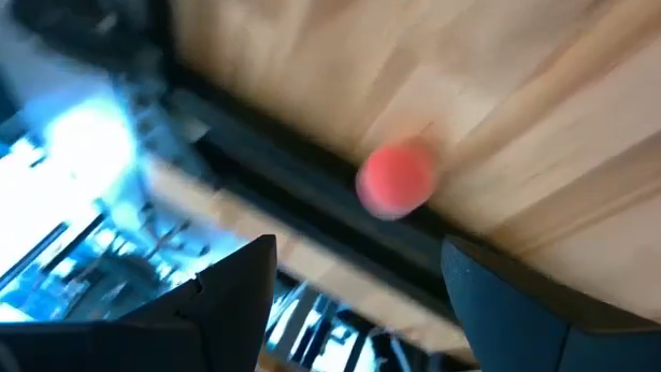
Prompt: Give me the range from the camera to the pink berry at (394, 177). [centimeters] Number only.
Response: 14.6

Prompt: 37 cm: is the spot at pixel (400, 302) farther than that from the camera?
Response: Nope.

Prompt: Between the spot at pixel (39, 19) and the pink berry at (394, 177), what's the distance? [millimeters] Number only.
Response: 178

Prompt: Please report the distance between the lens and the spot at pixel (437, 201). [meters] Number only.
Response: 0.176

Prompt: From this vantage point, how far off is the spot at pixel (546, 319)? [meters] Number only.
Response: 0.063

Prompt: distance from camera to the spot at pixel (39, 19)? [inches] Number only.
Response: 6.3

